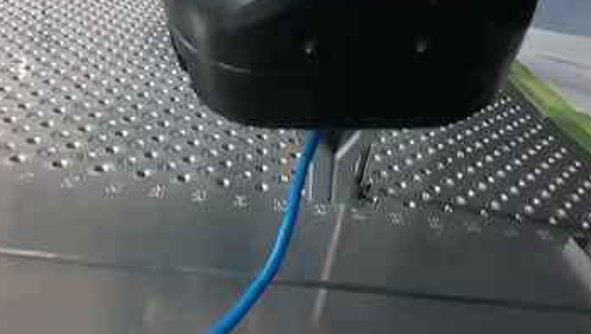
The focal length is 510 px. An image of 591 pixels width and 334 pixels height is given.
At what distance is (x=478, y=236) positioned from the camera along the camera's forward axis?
25.9cm

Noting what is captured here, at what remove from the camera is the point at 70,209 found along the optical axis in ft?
0.73

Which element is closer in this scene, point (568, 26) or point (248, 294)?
point (248, 294)

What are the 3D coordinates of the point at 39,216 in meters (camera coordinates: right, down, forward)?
(-0.107, 0.021, 0.215)

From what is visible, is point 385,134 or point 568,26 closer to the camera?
point 385,134

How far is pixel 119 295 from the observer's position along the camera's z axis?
0.602 feet

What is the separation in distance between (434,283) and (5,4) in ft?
1.49

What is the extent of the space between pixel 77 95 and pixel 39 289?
176 mm

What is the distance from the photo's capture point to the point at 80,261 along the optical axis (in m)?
0.20

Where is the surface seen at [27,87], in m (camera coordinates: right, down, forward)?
(-0.170, -0.051, 0.328)

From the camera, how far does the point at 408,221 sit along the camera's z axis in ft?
0.86

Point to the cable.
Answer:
(271,268)

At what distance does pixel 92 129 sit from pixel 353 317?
0.18 meters

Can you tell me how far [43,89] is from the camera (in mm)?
324

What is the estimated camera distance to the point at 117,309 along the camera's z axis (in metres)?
0.18

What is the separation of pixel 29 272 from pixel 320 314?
10.8 cm

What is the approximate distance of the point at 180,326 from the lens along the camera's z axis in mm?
176

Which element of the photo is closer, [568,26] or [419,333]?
[419,333]
